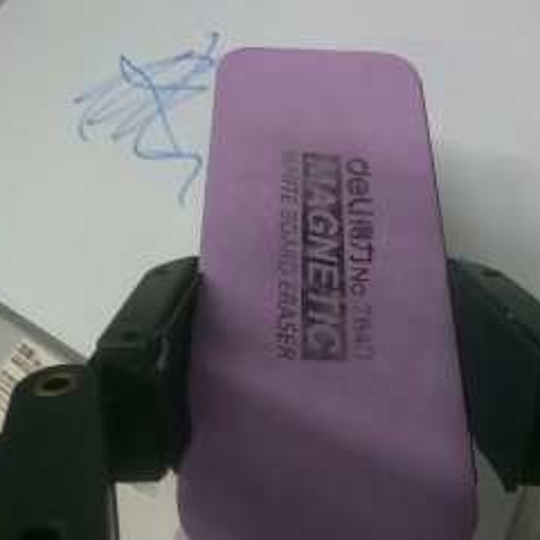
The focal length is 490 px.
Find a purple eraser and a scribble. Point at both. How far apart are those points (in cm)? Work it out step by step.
Purple eraser: at (329, 451), depth ≈ 7.8 cm
Scribble: at (131, 102), depth ≈ 25.1 cm
Difference in the image plane ≈ 14.1 cm
Depth difference = 25.1 − 7.8 = 17.3 cm
Total distance = √(difference in the image plane² + depth difference²) = √(14.1² + 17.3²) = 22.3 cm
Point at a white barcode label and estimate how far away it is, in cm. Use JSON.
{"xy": [28, 358], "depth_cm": 18.5}
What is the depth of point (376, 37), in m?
0.212
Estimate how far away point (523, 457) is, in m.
0.071
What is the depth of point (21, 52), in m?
0.320
